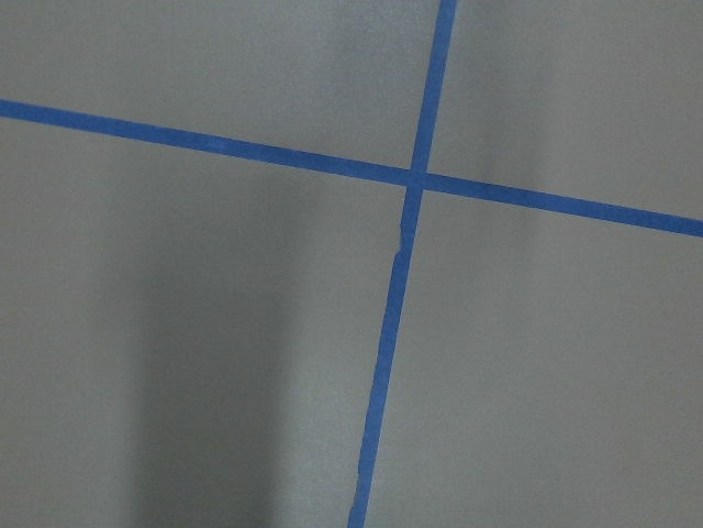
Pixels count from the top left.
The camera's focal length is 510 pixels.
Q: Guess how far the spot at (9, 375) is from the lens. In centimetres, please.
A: 30.6 centimetres
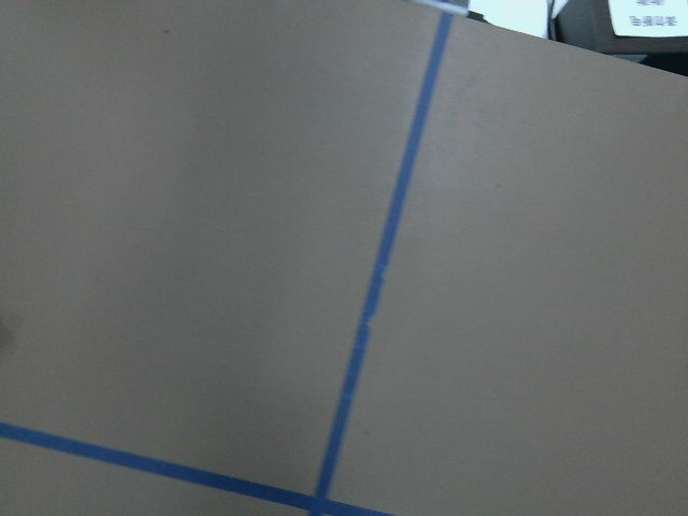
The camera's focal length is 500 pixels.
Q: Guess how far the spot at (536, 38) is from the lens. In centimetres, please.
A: 41.6 centimetres
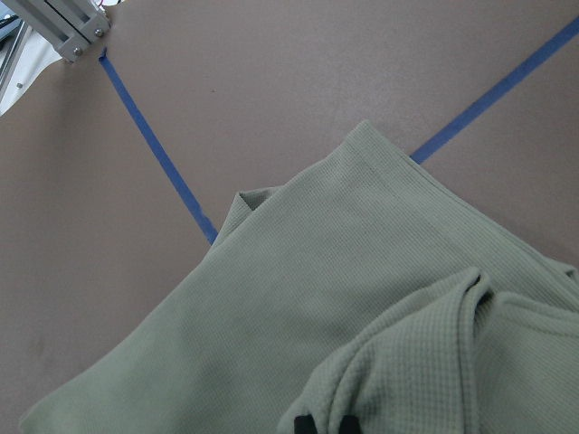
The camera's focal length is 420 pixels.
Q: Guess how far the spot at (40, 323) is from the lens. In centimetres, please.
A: 36.2 centimetres
